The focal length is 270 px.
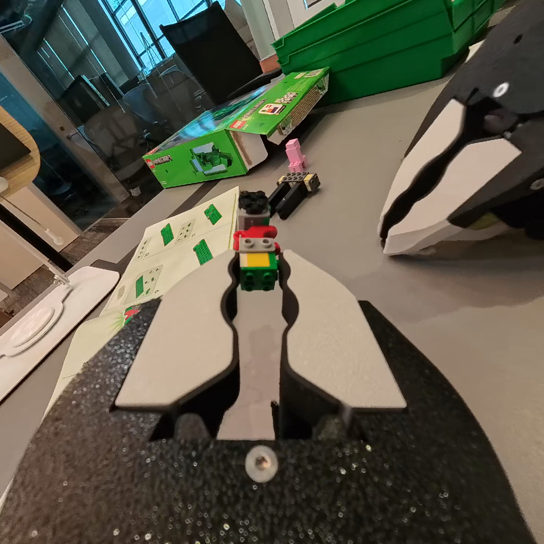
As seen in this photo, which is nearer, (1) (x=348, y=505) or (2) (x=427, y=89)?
(1) (x=348, y=505)

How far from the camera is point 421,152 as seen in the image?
0.183 m

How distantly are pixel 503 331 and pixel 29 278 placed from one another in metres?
3.986

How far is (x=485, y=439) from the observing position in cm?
6.0

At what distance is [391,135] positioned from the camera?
34.6cm

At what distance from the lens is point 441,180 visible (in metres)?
0.163

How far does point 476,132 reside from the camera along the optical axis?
16.3 cm

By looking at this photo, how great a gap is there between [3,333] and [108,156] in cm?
319.7

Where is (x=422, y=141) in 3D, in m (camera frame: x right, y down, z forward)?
(0.097, -0.085, 0.185)

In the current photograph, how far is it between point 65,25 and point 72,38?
16.9 cm

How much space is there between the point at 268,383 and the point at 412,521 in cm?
13.7

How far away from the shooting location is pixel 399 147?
1.050 feet

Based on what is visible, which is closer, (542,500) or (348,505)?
(348,505)

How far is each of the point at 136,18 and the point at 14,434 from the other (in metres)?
6.337

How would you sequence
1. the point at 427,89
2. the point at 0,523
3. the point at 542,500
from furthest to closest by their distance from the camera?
the point at 427,89 > the point at 542,500 > the point at 0,523

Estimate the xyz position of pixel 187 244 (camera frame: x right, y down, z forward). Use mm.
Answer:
(-114, -36, 360)

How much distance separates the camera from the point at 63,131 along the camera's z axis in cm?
313.1

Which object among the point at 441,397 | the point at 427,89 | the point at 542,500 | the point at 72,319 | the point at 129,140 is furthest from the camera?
the point at 129,140

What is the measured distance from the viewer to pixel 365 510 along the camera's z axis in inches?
1.77

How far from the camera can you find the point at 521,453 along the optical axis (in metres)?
0.114

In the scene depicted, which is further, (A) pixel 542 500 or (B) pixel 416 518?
(A) pixel 542 500

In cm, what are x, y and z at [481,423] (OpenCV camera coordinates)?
(9.0, 6.6, 12.4)

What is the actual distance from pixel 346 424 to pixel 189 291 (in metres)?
0.064
